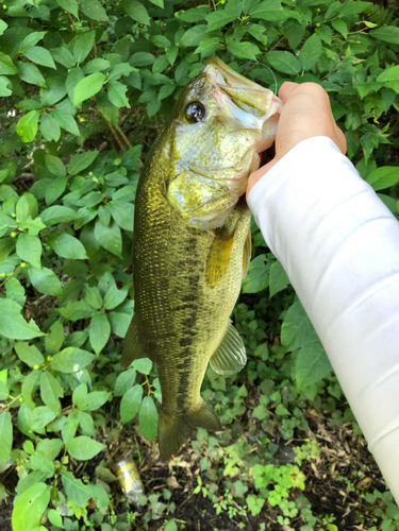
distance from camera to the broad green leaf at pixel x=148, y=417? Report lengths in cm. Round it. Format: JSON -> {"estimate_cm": 47}
